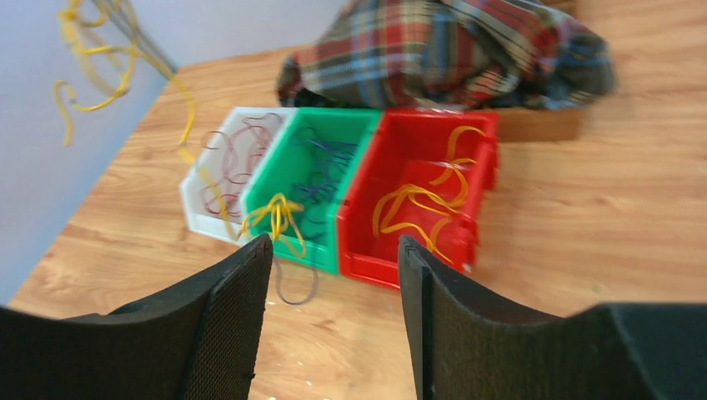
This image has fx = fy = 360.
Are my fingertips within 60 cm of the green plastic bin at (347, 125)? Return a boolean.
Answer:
True
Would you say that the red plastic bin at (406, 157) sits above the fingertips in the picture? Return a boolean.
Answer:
True.
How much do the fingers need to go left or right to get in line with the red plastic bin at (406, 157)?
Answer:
Right by 7.4 cm.
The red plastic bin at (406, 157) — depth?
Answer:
43.7 cm.
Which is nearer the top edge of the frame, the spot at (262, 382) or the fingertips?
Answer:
The fingertips.
